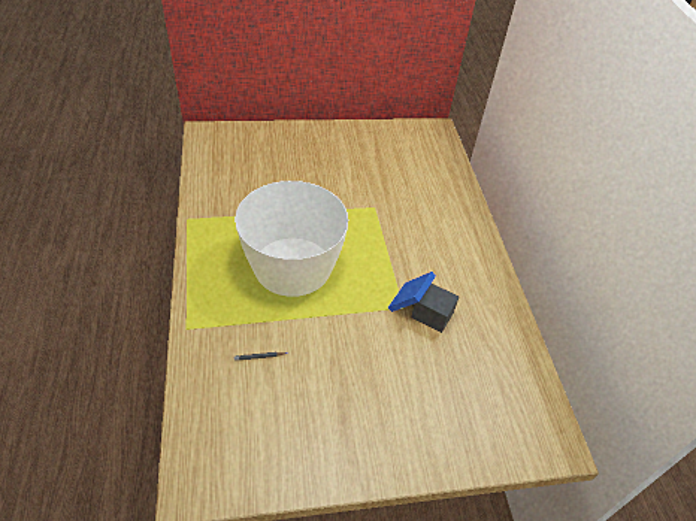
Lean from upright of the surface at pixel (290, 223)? around 14°
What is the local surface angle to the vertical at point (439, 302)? around 89°
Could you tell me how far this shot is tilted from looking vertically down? around 42°
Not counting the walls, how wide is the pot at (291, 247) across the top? around 18.7 centimetres
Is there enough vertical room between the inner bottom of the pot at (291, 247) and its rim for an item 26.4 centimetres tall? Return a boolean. false
